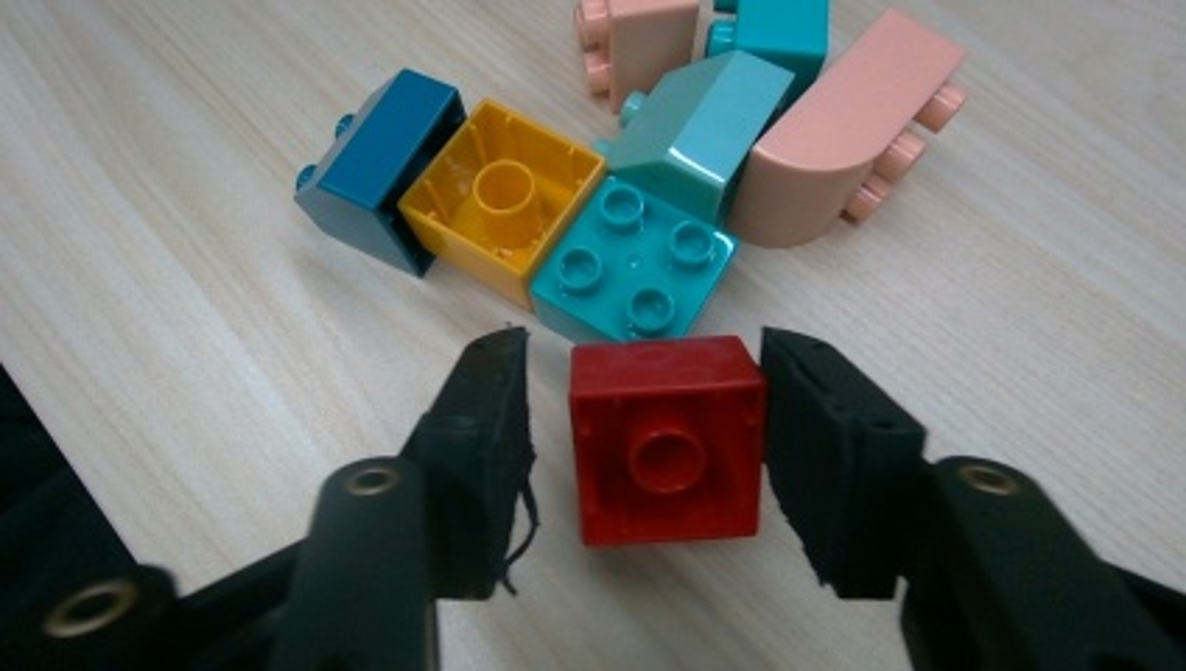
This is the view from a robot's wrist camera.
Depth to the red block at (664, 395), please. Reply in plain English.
Roughly 8.6 cm from the viewpoint.
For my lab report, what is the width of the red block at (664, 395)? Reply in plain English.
Just about 2.8 cm.
